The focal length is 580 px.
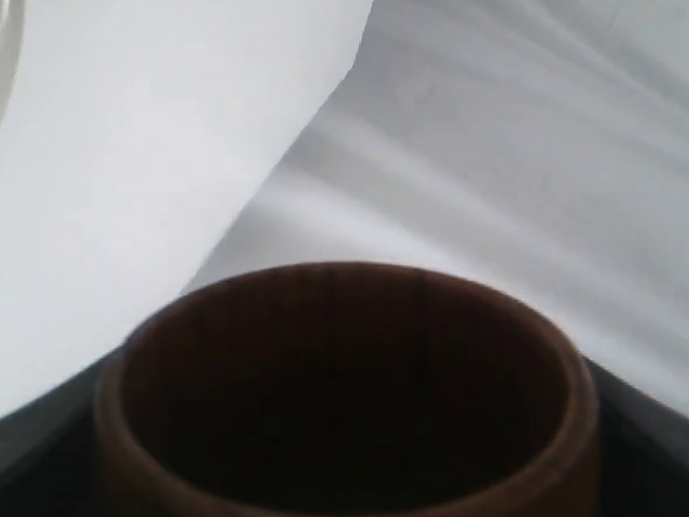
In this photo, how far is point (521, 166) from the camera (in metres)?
0.885

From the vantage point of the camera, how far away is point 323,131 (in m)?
0.804

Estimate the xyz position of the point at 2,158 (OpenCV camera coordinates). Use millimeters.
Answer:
(-137, -40, 230)

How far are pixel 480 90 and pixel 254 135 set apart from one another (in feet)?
1.832

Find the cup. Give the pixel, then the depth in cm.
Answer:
(342,397), 12.6 cm

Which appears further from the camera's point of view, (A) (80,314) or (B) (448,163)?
(B) (448,163)

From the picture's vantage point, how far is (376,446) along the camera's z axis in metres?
0.127

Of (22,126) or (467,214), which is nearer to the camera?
(22,126)

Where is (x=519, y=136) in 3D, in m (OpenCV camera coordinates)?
(0.280, -0.195, 0.923)

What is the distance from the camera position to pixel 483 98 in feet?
3.099

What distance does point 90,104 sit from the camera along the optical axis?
26.6cm

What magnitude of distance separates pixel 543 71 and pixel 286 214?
1.897ft

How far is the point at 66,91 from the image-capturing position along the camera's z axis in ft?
0.806

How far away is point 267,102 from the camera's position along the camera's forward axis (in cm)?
50.4

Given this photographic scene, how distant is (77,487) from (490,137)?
2.920 ft

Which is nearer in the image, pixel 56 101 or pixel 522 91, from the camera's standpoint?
pixel 56 101

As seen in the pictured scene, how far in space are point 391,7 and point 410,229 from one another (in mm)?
450

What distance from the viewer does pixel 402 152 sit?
0.829 m
